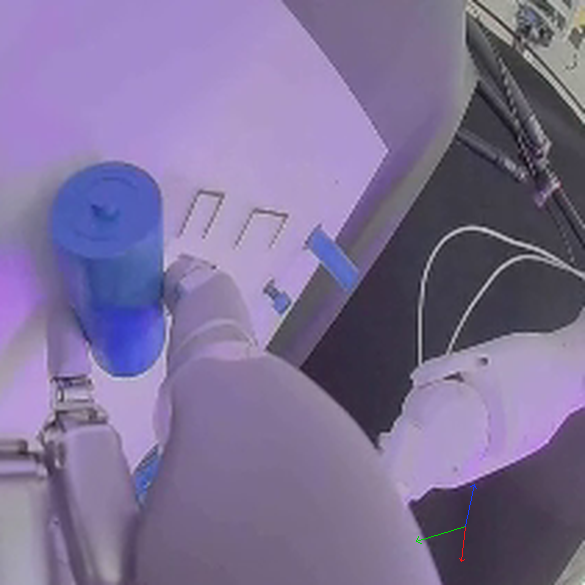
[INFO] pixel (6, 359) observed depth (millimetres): 107
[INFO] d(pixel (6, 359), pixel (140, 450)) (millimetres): 199
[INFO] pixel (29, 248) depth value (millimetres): 96
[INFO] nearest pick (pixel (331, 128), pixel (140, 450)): pixel (331, 128)
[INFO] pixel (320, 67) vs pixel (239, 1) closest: pixel (239, 1)
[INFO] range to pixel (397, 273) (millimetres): 820
